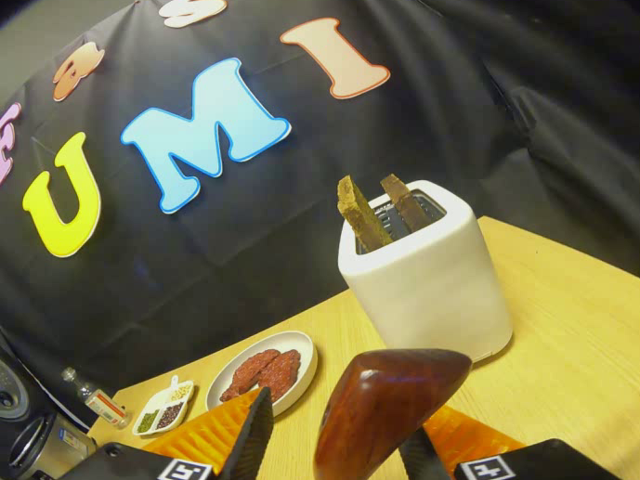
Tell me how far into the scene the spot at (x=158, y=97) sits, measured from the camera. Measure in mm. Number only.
565

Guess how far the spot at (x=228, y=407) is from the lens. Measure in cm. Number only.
11.1

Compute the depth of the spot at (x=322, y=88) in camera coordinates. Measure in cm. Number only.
59.7

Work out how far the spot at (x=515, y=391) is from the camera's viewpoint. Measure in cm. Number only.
16.9

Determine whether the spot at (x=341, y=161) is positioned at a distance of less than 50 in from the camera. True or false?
True

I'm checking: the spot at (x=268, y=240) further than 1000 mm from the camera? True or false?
False

